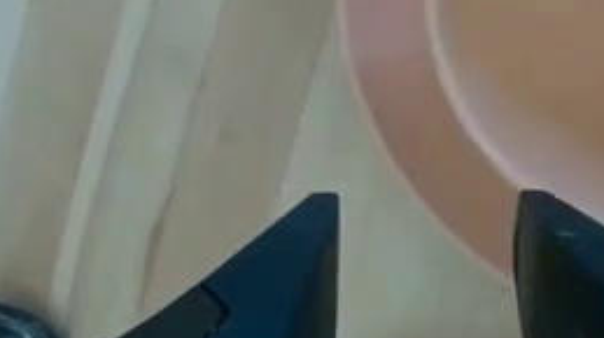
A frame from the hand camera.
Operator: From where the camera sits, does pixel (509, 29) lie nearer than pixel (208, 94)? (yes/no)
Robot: yes
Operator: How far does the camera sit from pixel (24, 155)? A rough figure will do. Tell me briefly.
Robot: I'd estimate 36 centimeters.
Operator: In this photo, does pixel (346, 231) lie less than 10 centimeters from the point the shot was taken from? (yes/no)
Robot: no
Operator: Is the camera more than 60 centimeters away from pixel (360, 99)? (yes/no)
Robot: no
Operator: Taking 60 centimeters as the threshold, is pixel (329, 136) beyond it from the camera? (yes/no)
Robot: no
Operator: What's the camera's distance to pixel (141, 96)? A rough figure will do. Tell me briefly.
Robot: I'd estimate 34 centimeters.
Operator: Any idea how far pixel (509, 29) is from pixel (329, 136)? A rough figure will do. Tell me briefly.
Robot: I'd say 8 centimeters.
